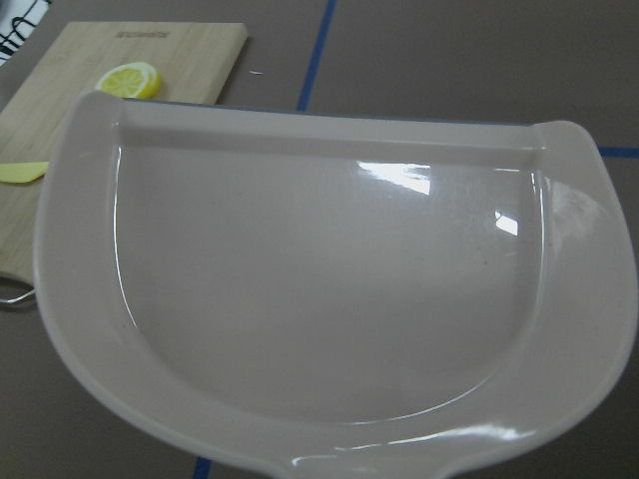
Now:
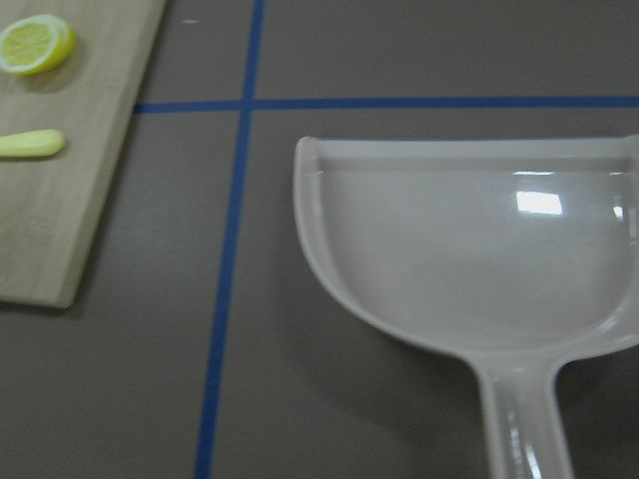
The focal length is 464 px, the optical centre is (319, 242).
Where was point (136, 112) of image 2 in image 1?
hidden
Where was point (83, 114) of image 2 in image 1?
hidden
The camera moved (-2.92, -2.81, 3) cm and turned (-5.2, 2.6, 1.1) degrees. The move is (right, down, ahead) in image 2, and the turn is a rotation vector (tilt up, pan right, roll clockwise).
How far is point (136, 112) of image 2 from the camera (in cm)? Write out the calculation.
Match in image 1: hidden, so can't triangulate
Depth by eye ≈ 38.2 cm
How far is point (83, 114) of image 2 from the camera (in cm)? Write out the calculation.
Match in image 1: hidden, so can't triangulate
Depth by eye ≈ 36.8 cm
